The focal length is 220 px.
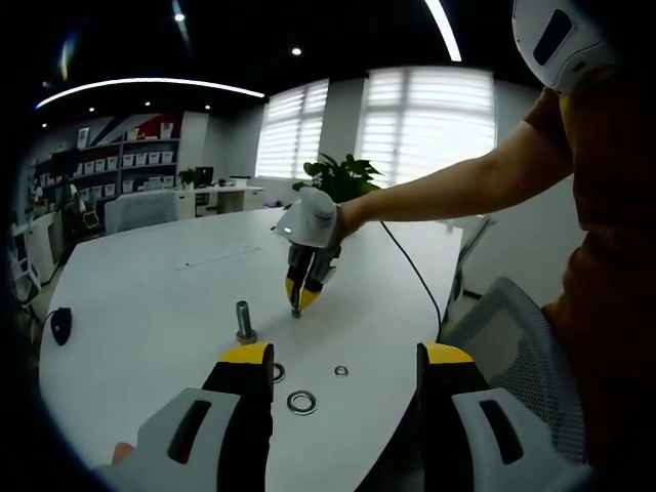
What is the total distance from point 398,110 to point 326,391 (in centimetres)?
274.9

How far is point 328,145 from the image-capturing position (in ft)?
8.96

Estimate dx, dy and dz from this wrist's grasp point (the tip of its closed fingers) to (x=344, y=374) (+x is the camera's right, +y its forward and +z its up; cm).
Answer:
(0.6, 15.3, -11.2)

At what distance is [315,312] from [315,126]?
127.28 inches

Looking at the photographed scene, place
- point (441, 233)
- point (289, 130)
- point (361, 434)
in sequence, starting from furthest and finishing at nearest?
point (289, 130) > point (441, 233) > point (361, 434)

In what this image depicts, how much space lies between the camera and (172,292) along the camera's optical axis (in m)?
0.37

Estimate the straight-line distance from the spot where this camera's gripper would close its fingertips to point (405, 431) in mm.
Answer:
182

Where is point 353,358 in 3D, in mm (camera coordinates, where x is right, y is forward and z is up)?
(23, 302, -161)

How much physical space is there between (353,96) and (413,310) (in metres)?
2.92

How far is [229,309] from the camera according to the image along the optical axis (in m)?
0.37

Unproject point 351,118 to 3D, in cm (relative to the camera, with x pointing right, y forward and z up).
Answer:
(17.4, 246.0, 175.5)

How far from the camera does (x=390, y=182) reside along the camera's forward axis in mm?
2388

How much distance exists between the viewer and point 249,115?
12.010ft

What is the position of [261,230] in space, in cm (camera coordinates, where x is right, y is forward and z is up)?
(-34.2, 93.6, 10.0)

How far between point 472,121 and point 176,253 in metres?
2.63

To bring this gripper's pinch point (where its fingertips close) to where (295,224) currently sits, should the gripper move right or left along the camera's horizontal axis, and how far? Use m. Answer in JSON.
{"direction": "left", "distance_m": 0.058}

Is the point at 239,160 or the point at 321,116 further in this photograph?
the point at 239,160

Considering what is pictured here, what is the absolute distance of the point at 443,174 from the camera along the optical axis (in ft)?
0.88

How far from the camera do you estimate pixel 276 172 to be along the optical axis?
11.658 feet

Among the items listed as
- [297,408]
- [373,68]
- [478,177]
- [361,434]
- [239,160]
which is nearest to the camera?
[361,434]

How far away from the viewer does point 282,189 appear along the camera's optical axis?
11.295ft

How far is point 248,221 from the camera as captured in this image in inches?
41.66

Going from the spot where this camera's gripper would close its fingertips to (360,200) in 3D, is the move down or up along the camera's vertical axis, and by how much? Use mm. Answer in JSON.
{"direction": "up", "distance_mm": 139}

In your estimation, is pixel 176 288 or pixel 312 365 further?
pixel 176 288

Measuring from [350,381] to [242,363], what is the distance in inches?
8.69

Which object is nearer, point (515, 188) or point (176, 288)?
point (515, 188)

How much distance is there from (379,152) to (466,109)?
1194mm
